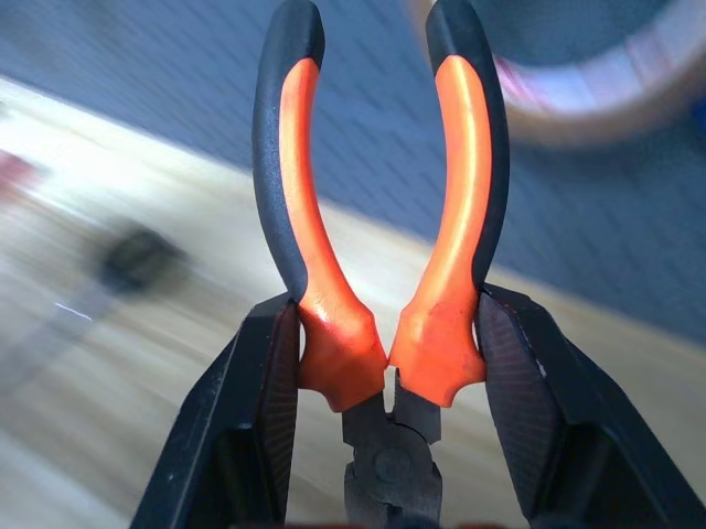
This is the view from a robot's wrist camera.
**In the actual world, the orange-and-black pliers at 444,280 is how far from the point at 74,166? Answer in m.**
0.383 meters

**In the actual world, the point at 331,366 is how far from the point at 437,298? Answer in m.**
0.026 meters

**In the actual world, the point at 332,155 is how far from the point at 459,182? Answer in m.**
0.211 meters

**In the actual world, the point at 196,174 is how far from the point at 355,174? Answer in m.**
0.142 meters

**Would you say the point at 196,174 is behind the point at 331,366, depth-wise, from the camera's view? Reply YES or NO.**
YES

